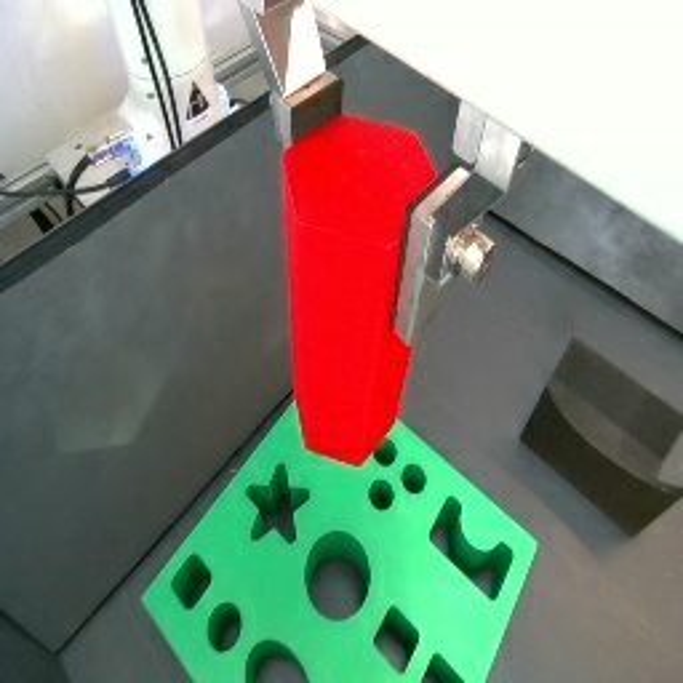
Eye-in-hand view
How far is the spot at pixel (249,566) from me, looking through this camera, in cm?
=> 34
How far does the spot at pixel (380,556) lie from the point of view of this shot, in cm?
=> 34
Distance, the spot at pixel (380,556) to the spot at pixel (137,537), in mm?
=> 222
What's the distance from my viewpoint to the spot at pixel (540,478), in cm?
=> 42
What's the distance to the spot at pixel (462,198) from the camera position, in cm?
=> 10
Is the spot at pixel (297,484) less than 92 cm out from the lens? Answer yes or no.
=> Yes.
